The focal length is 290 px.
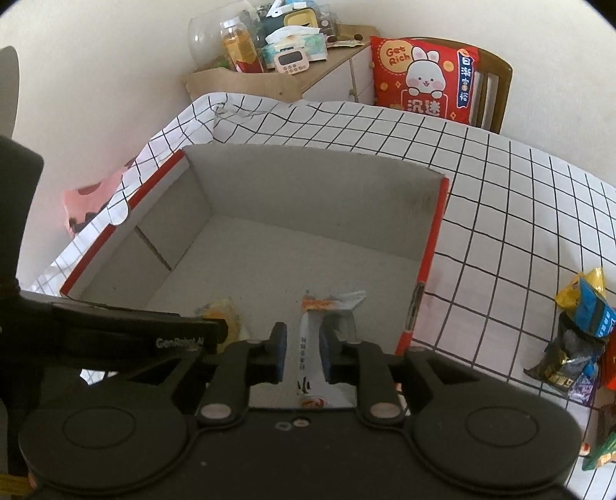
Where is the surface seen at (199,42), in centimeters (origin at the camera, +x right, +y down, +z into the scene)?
(-24.5, -51.9, 49.8)

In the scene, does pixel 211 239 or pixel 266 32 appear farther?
pixel 266 32

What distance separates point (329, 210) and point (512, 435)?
24.6 cm

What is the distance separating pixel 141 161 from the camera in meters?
0.471

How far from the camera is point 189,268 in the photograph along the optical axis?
12.64 inches

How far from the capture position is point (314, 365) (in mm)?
178

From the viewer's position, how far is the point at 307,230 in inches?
12.08

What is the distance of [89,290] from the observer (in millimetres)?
221

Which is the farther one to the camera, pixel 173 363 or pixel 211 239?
pixel 211 239

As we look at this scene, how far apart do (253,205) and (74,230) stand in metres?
0.385

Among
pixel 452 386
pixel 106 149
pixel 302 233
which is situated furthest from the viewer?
pixel 106 149

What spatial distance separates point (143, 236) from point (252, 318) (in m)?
0.146

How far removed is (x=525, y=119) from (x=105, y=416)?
119.7 cm

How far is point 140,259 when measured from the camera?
27.6cm

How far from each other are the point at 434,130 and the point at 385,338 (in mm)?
343

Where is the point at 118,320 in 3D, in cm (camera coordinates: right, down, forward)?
(-6.6, 2.1, 8.7)

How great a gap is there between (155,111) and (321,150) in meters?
0.593

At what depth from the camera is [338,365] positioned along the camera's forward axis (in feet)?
0.295

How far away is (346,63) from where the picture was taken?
2.067 feet

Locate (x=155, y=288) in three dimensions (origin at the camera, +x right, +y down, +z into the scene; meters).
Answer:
(-0.173, 0.032, 0.306)

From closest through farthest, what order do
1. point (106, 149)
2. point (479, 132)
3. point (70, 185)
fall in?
1. point (479, 132)
2. point (70, 185)
3. point (106, 149)

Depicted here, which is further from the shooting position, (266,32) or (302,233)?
(266,32)

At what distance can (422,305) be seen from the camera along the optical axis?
0.790 ft
